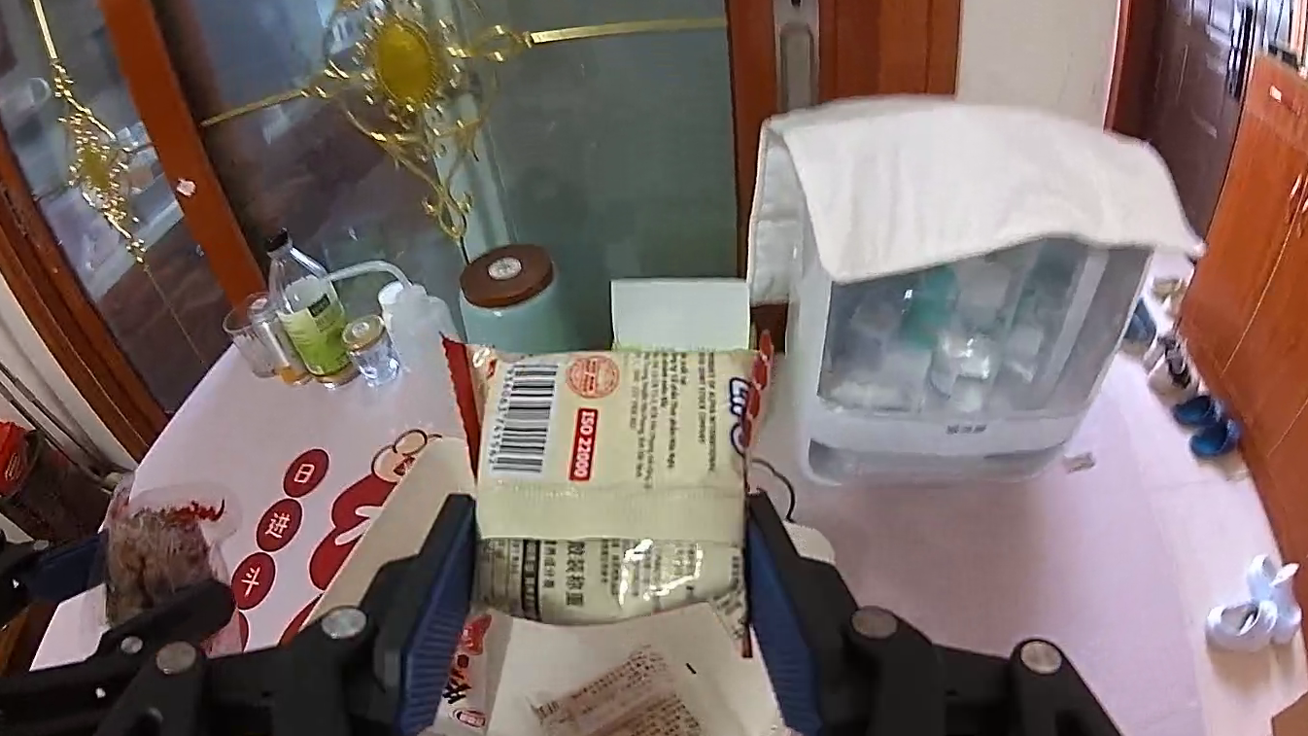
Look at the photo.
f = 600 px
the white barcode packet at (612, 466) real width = 5 centimeters
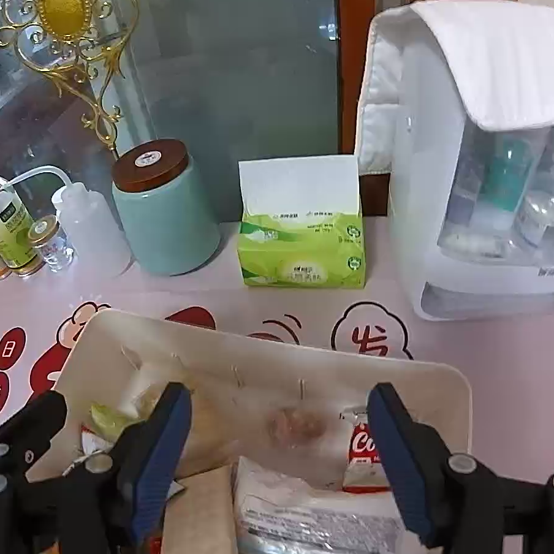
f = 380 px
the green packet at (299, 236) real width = 12 centimeters
